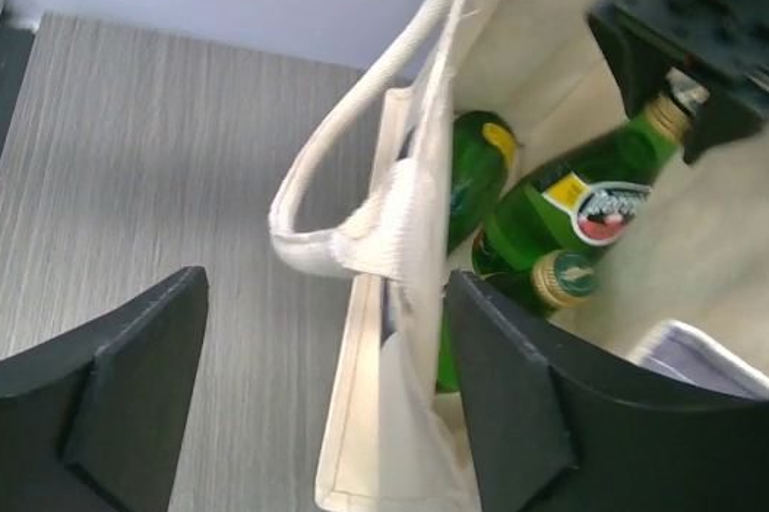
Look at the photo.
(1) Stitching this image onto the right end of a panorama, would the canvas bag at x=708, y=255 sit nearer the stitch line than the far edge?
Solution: no
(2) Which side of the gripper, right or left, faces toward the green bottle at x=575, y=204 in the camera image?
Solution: right
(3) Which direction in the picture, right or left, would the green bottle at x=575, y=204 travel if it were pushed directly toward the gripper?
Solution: left
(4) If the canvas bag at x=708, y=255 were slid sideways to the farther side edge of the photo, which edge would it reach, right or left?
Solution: left
